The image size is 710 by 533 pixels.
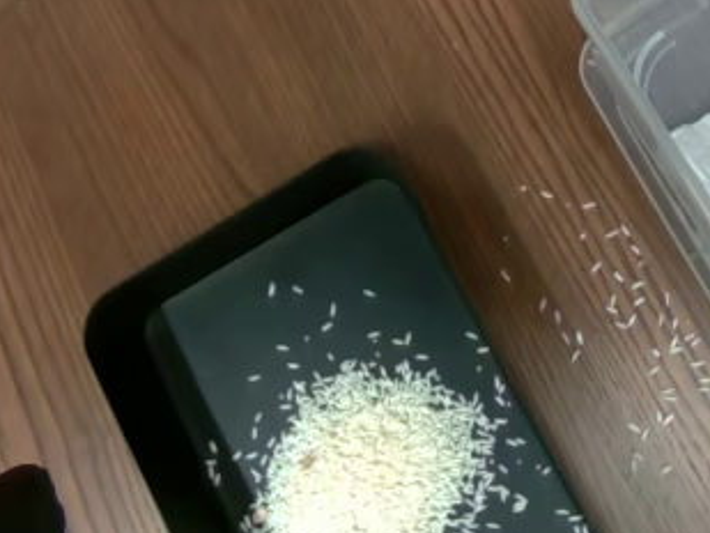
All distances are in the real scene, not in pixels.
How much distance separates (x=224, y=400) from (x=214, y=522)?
0.064 m

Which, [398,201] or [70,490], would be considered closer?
[398,201]

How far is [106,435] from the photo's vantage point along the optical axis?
0.437 metres

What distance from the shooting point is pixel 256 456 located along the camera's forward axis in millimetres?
407

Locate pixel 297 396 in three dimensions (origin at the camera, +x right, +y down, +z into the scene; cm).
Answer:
(-2.9, 6.8, 40.1)

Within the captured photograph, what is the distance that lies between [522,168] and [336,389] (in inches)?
5.86

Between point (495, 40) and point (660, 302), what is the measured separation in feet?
0.513

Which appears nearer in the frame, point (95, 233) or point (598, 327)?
point (598, 327)

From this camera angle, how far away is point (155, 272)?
1.328 ft

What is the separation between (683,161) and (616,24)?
101 mm

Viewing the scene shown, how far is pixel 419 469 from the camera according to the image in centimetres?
37.9

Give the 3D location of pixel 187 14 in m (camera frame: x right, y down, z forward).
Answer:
(-0.094, -0.143, 0.430)

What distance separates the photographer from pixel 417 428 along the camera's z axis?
38.0 cm

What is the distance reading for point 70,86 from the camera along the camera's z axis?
0.451 metres

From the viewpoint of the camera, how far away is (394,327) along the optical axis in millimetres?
387

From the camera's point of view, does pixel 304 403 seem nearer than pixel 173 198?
Yes

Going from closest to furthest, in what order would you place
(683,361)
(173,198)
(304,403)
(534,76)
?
(683,361) < (534,76) < (304,403) < (173,198)

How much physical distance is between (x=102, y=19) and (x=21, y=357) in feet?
0.666

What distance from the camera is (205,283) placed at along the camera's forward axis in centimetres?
41.8

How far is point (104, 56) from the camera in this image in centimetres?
44.5

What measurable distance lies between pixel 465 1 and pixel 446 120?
2.50 inches

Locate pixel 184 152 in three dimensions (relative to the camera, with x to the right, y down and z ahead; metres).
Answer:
(-0.094, -0.064, 0.428)

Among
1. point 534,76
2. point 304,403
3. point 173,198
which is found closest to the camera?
point 534,76
